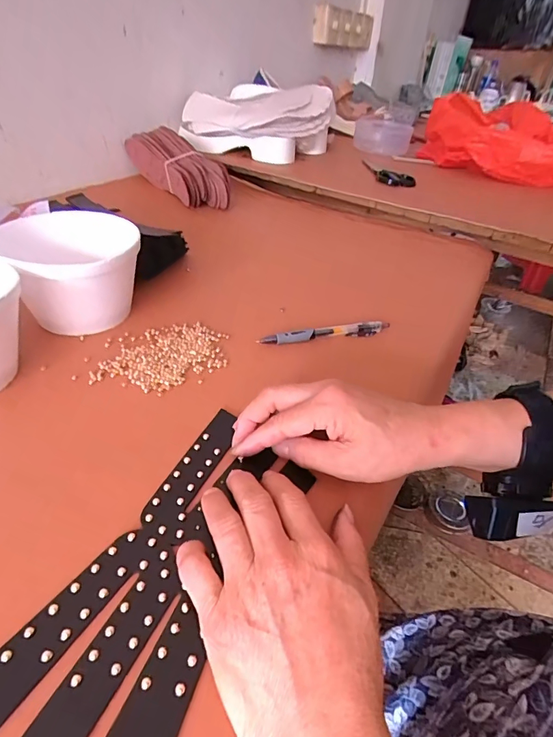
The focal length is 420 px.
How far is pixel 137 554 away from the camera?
0.768 ft

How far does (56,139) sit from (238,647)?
0.793 meters

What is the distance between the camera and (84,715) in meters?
0.175

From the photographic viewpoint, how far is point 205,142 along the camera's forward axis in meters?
0.816

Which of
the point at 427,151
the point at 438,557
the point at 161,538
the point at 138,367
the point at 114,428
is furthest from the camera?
the point at 438,557

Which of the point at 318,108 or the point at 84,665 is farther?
the point at 318,108

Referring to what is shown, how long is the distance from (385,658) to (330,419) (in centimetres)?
26.5

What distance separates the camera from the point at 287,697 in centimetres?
16.6

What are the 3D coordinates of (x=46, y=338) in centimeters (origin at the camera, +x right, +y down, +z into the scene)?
(-21.5, -2.7, 39.7)

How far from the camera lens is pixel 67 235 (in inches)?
16.64

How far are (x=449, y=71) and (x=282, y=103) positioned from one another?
92.4 cm

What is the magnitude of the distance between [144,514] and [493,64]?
159.4 centimetres

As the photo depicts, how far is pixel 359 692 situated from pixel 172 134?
0.784 meters

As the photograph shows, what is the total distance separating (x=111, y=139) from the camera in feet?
2.525

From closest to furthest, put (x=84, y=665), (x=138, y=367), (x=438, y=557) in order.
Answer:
1. (x=84, y=665)
2. (x=138, y=367)
3. (x=438, y=557)

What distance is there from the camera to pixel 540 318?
174.2 centimetres

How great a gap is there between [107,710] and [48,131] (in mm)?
782

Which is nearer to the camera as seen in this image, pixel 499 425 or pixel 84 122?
pixel 499 425

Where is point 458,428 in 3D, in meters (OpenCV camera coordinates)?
(0.118, 0.040, 0.268)

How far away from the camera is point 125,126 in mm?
765

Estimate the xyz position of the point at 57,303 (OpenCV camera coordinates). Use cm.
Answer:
(-18.9, -5.5, 36.8)

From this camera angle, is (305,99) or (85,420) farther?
(305,99)

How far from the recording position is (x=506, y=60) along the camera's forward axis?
1296 mm
